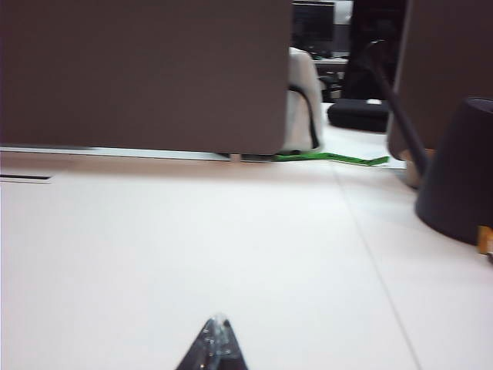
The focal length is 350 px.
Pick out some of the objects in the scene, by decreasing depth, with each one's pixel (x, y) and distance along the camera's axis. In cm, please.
black monitor: [313, 26]; 354.9 cm
black case: [356, 114]; 99.6 cm
green strap: [312, 156]; 75.8 cm
white bag: [303, 124]; 74.6 cm
dark brown panel: [189, 75]; 65.0 cm
dark brown panel: [447, 58]; 61.7 cm
black cup: [455, 197]; 46.7 cm

